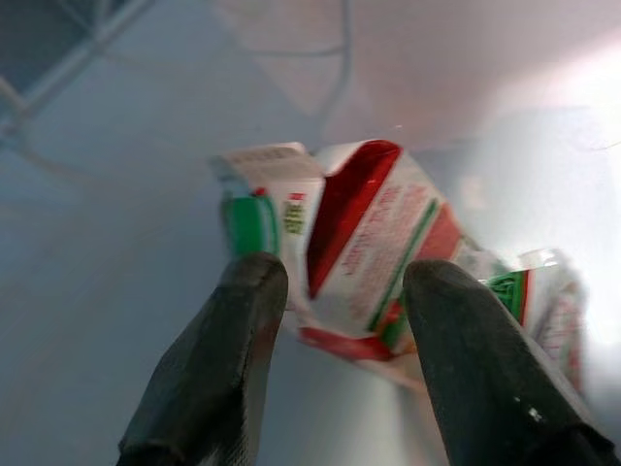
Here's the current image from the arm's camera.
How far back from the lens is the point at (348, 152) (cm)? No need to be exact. Approximately 13 cm
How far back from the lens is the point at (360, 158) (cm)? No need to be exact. Approximately 13 cm
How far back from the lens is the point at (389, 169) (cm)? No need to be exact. Approximately 13 cm
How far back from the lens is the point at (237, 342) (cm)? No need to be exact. Approximately 6 cm
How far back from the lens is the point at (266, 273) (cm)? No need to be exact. Approximately 9 cm
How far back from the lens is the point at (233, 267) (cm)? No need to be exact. Approximately 9 cm
